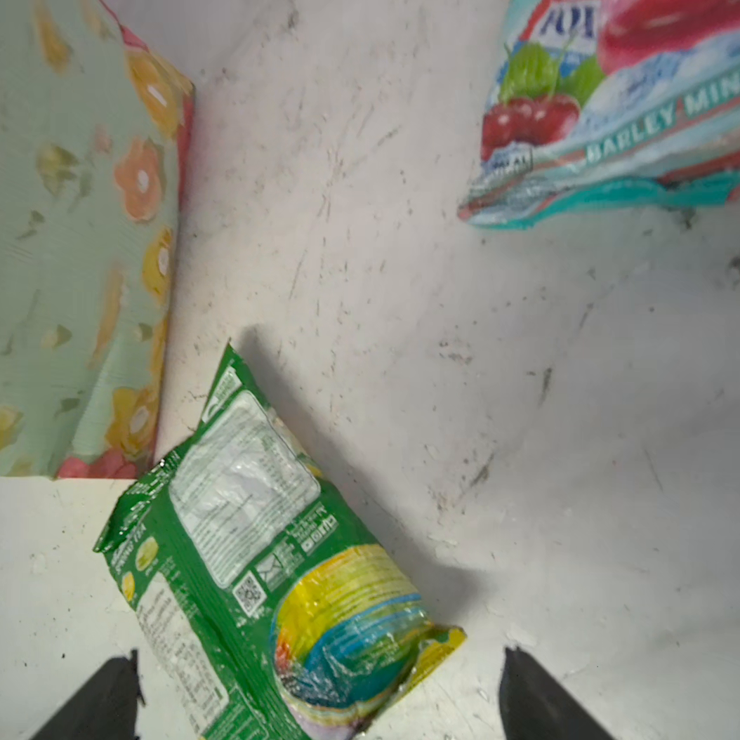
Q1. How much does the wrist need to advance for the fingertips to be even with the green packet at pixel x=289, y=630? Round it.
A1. 6 cm

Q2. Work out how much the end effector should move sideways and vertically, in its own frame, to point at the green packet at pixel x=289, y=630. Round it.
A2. 1 cm to the left / 6 cm down

